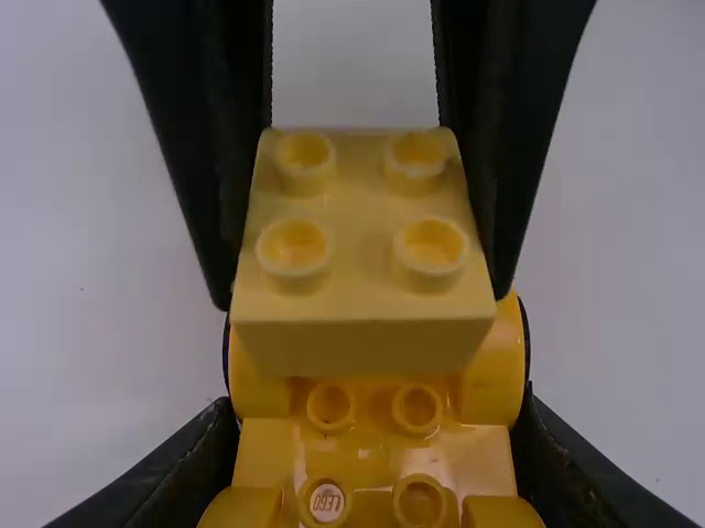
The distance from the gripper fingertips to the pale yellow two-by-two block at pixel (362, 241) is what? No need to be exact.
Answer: The pale yellow two-by-two block at pixel (362, 241) is 0.05 m away.
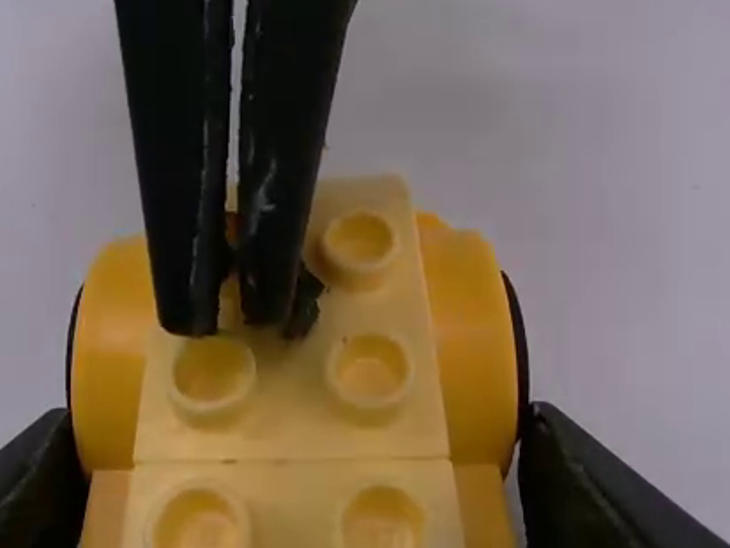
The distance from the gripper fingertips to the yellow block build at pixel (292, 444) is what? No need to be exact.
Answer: The yellow block build at pixel (292, 444) is 0.03 m away.
